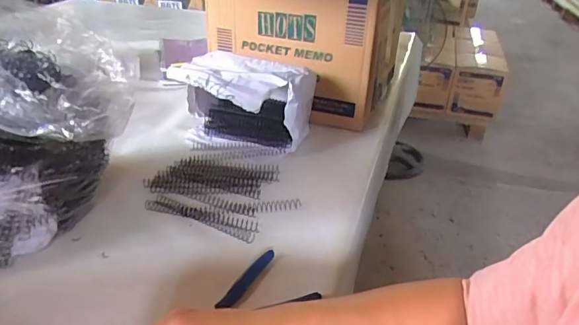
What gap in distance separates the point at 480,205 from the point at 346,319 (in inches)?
70.27

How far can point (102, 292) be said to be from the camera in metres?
0.453

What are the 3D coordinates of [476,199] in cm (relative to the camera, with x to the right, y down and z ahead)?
(82.9, 16.2, 196.1)

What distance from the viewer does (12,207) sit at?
463 mm

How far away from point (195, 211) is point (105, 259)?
0.383 ft

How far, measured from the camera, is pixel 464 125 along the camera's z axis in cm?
230.8

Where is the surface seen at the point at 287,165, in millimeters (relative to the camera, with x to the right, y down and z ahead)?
(-3, 4, 652)

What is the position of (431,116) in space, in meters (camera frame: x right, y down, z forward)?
(0.718, -0.233, 2.245)

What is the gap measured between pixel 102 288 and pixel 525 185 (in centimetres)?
214.4

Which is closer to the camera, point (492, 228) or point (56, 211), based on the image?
point (56, 211)

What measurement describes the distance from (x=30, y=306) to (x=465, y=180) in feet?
6.387

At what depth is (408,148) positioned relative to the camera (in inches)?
83.87

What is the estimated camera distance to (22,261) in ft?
1.581

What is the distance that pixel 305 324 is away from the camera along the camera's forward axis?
315mm

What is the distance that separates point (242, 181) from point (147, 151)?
0.176 m

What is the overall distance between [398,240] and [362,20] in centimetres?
117.0

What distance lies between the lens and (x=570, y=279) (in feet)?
0.843

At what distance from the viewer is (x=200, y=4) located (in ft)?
6.193

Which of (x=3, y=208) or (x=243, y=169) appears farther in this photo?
(x=243, y=169)

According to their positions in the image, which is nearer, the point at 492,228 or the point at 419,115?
the point at 492,228

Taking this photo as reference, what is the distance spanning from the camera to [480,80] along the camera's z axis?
227.0 centimetres

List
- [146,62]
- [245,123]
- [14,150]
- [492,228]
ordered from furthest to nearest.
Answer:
[492,228] → [146,62] → [245,123] → [14,150]

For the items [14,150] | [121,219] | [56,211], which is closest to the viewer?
[14,150]
